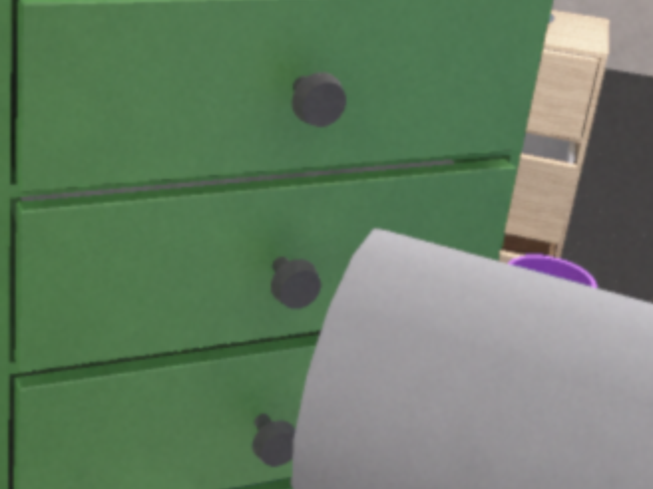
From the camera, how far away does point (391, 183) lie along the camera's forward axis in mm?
635

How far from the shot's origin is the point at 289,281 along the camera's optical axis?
60.1 cm

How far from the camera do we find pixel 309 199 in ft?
2.02

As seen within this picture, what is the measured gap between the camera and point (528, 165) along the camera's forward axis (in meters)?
1.90

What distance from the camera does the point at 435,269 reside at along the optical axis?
0.35m

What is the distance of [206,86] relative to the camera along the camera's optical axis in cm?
55.6

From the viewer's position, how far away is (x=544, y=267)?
104.1cm

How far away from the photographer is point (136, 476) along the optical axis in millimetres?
657

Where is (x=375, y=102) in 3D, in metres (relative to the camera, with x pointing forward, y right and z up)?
(0.604, 0.026, 0.076)

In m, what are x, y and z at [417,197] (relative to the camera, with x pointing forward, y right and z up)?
(0.648, 0.051, 0.027)

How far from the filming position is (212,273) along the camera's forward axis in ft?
2.01

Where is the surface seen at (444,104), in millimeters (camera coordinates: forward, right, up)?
(625, 65, 77)
